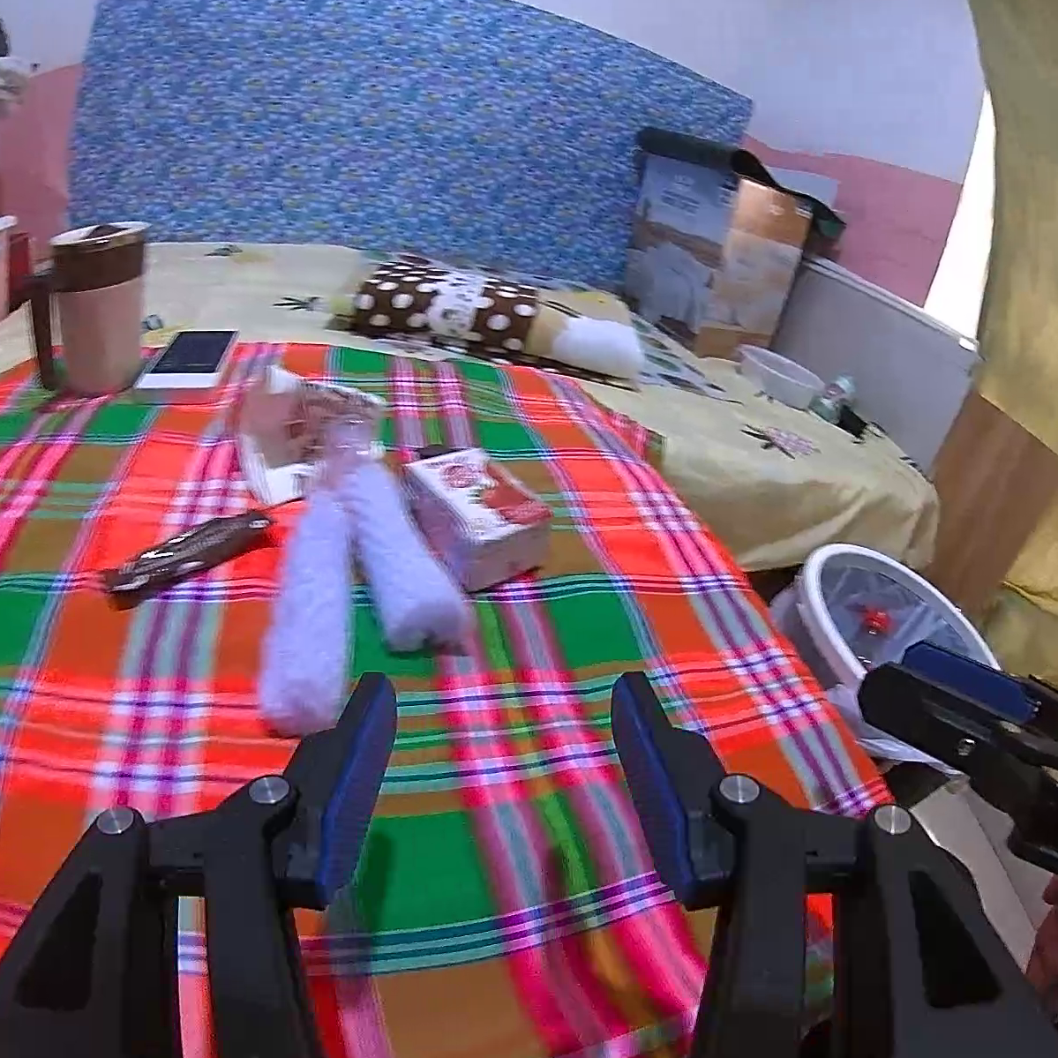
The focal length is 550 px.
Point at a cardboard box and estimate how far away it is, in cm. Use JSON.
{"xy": [480, 520], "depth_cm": 26.6}
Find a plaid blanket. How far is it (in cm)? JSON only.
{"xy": [491, 926], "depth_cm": 14.1}
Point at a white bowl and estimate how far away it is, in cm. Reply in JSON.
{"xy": [784, 380], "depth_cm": 109.6}
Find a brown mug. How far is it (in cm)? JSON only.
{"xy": [93, 281], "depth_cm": 27.9}
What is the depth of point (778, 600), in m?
0.420
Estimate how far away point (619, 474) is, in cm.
39.4
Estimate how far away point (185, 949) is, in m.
0.105
